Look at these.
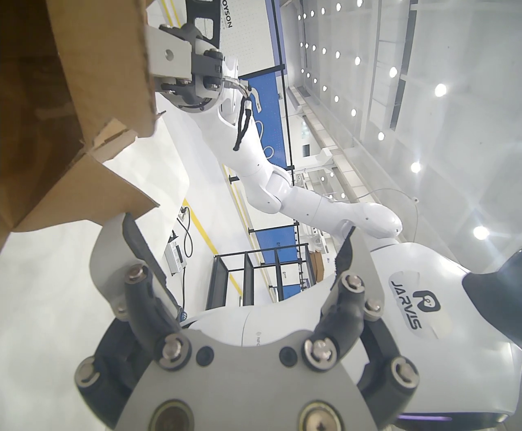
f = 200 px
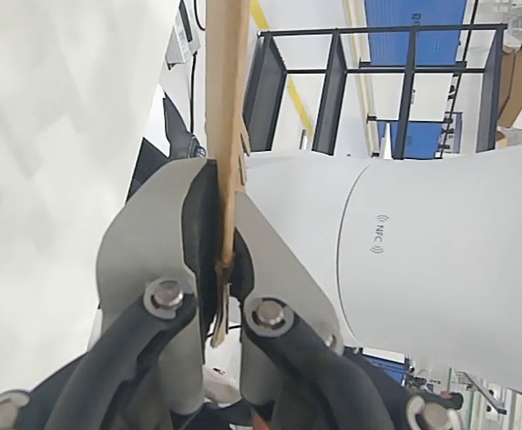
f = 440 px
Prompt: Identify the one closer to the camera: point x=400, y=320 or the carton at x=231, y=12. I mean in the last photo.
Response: carton at x=231, y=12

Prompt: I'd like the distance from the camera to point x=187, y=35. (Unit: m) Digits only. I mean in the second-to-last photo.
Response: 0.12

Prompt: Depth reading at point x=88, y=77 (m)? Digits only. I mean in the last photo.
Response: 0.30

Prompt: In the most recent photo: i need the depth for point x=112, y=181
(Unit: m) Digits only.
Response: 0.35

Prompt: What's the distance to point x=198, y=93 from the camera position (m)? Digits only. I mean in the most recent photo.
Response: 1.66

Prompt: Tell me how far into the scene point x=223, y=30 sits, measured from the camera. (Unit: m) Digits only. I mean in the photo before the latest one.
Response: 2.12

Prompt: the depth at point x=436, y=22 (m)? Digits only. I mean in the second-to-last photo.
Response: 2.44

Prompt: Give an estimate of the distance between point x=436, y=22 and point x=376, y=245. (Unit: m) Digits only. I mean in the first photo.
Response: 4.35

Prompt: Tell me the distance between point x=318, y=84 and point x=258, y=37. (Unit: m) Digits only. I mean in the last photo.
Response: 1.13

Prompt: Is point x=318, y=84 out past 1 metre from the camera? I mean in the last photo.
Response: yes

